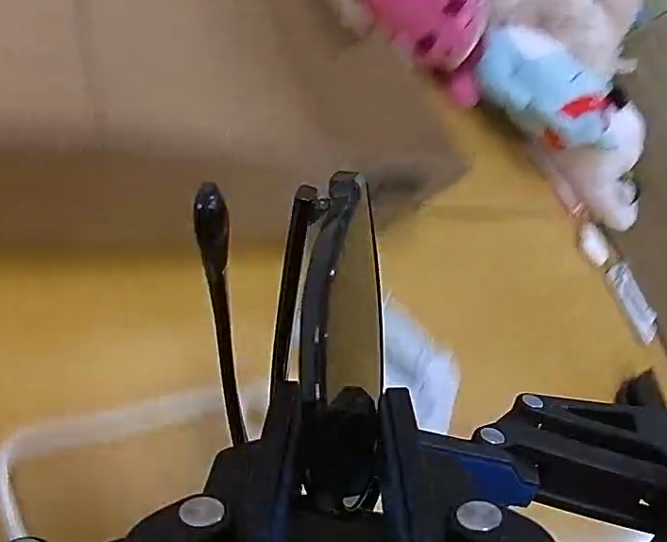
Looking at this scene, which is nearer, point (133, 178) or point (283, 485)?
point (283, 485)

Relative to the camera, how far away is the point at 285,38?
410 mm

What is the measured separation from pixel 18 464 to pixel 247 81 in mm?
276

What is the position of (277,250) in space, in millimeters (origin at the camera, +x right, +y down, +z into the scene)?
(-31, -11, 317)

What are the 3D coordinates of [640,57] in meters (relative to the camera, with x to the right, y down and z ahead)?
(0.439, -0.303, 0.710)

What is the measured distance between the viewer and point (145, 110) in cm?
29.1

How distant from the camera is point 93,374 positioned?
0.698 ft

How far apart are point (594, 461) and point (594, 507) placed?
0.013 metres

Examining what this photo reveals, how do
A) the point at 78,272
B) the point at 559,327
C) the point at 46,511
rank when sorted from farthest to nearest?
the point at 559,327
the point at 78,272
the point at 46,511

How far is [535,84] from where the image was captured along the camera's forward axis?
0.572 meters

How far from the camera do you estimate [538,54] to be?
58.9cm

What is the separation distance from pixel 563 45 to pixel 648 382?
1.320 feet

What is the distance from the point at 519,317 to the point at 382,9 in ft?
1.048

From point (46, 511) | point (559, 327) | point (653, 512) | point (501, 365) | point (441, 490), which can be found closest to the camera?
point (441, 490)

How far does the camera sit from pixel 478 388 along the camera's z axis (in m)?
0.381

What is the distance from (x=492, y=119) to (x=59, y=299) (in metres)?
0.587

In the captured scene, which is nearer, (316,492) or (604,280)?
(316,492)

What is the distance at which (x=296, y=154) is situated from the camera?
0.223 meters

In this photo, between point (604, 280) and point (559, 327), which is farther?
point (604, 280)

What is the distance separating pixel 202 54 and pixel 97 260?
173 millimetres

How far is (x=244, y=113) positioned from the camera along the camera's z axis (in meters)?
0.346

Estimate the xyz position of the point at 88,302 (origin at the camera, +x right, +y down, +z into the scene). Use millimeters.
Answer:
(-101, 14, 226)

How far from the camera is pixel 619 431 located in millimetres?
156
